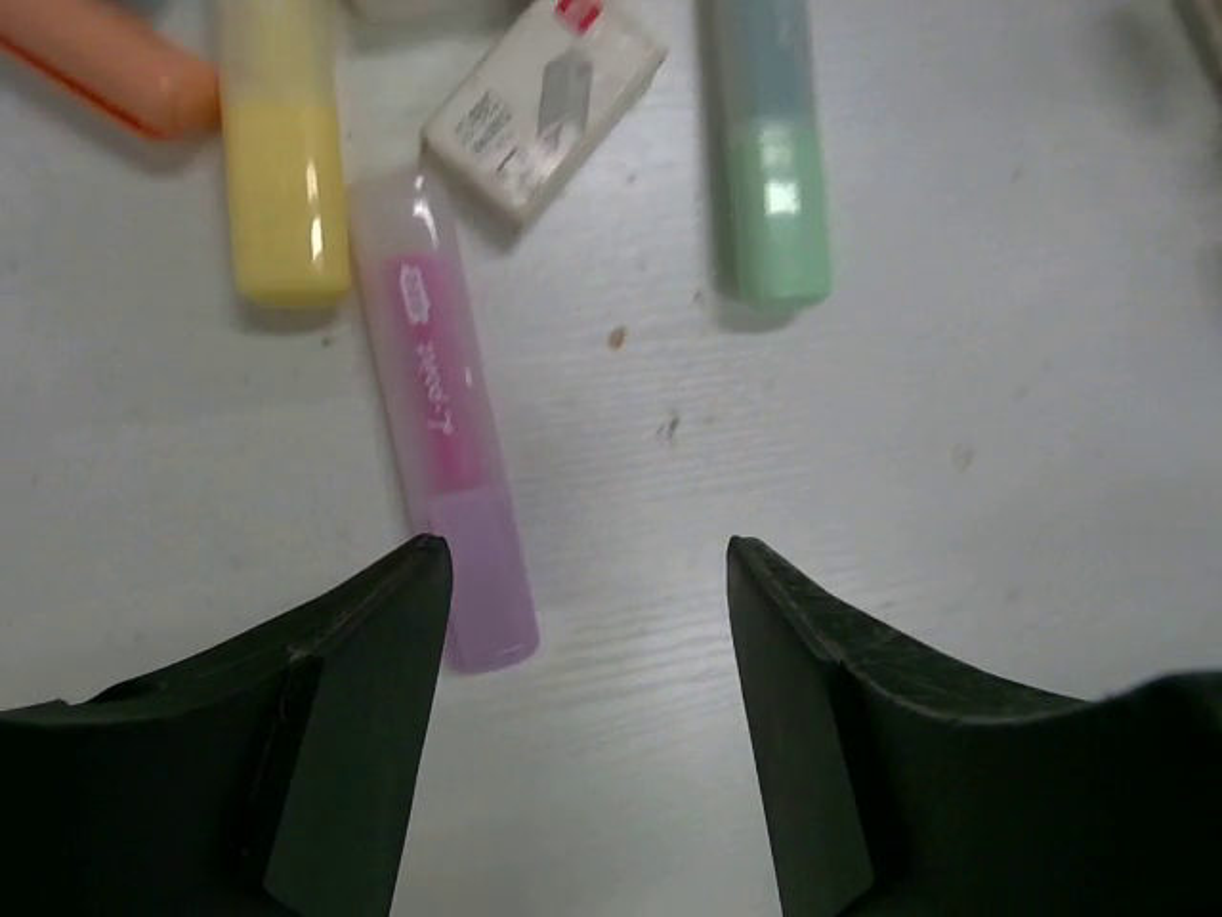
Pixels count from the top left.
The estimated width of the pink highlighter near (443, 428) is 2.4cm.
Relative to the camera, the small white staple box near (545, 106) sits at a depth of 16.9cm.
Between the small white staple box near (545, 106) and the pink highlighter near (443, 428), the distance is 7.7cm.
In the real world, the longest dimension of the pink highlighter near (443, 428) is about 11.8cm.
